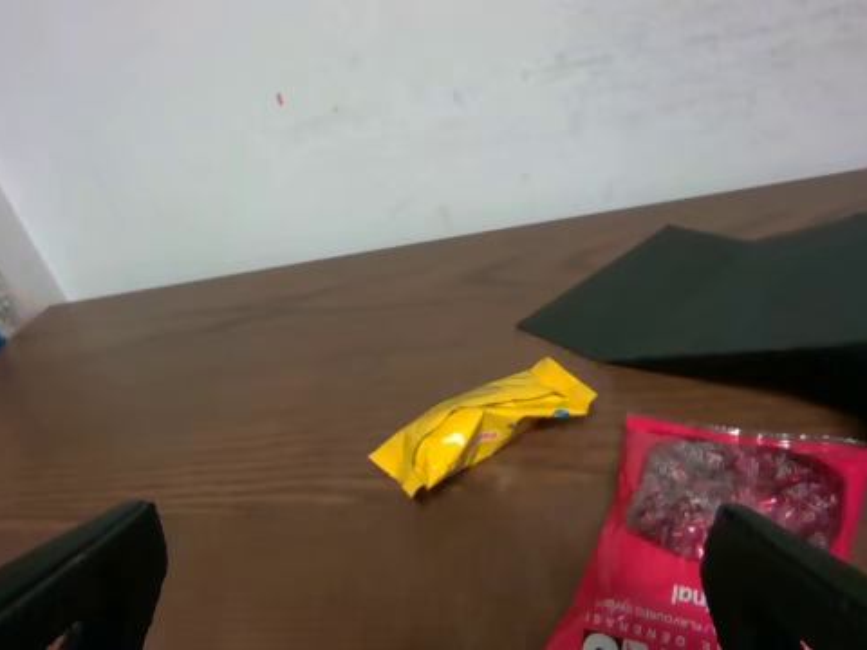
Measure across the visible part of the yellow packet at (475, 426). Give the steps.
True size ~ 12.5 cm
Endpoints: (384, 470), (575, 379)
Apparent size = sqrt((575 - 384)**2 + (470 - 379)**2) = 212 px
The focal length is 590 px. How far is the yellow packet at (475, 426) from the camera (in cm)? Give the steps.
Depth = focal length * true size / apparent size = 590 * 12.5 / 212 = 34.8 cm
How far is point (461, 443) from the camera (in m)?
0.313
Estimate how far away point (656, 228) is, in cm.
53.0
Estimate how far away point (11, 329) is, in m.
0.650
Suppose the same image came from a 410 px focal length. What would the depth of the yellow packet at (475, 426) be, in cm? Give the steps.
Depth = focal length * true size / apparent size = 410 * 12.5 / 212 = 24.2 cm
